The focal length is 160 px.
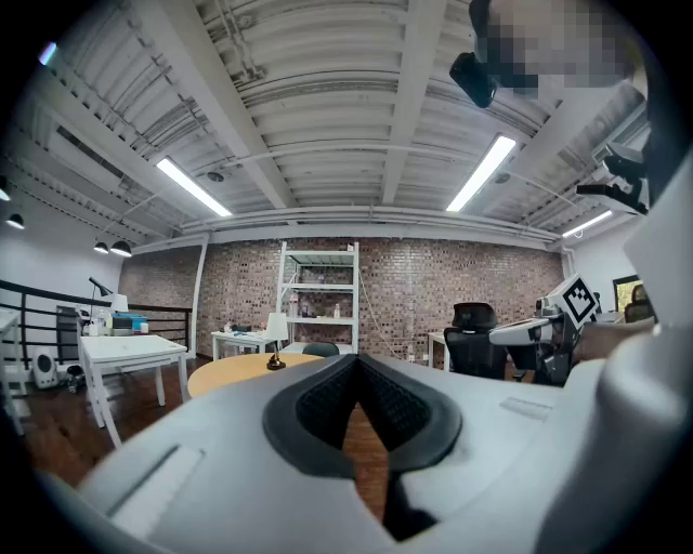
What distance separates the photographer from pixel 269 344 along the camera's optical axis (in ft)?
7.717

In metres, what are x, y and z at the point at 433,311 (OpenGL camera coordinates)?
(1.345, -0.583, -2.410)

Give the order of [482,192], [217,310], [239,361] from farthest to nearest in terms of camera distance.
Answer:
[217,310] → [482,192] → [239,361]

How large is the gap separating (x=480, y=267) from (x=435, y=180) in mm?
1754

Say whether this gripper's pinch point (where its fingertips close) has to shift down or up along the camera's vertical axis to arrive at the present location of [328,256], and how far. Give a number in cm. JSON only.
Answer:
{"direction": "up", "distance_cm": 29.9}

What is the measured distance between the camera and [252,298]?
2.564 meters

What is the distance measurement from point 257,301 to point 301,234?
1.405 m

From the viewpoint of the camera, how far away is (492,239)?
2.583m

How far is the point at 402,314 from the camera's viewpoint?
2.432 meters

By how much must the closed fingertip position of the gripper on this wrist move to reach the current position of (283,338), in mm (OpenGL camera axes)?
(-444, -362, -872)

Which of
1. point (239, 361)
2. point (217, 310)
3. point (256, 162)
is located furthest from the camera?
point (217, 310)

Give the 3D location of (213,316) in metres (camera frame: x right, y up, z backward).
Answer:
(-2.572, -0.790, -2.503)

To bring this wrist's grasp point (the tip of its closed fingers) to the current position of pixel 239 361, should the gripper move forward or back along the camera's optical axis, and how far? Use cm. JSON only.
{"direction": "forward", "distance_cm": 86.6}

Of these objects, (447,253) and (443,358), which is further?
(447,253)

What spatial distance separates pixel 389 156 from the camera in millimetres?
1556

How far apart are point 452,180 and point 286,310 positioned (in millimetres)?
3246

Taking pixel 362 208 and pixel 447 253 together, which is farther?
pixel 447 253

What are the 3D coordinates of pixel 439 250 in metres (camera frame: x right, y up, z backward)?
(1.554, 0.426, -2.612)

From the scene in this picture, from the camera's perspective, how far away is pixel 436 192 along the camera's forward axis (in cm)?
227.0

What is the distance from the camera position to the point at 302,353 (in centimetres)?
167.0

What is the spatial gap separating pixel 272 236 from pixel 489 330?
322.4 cm

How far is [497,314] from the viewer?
2.303 meters

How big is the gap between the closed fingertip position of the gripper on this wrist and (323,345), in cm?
173.9

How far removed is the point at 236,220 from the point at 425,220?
319.7 cm

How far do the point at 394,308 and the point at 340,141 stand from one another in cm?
239.1

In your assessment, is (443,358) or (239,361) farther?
(443,358)

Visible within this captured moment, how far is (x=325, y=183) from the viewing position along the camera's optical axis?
226.9cm
